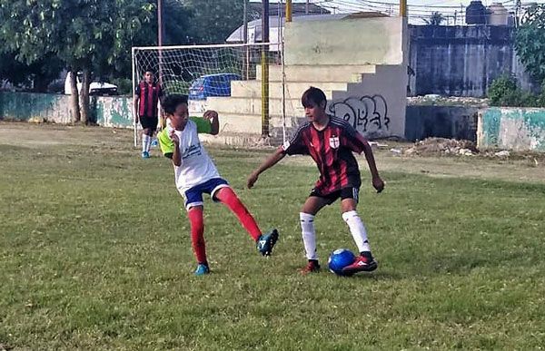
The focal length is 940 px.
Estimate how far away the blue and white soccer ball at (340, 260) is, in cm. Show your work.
Edges: (328, 260), (354, 260)
True span ≈ 21.5 cm
Span in the image = 354 − 328 = 26 px
Distance = focal length × true span / span in the image = 940 × 21.5 / 26 = 777.3 cm
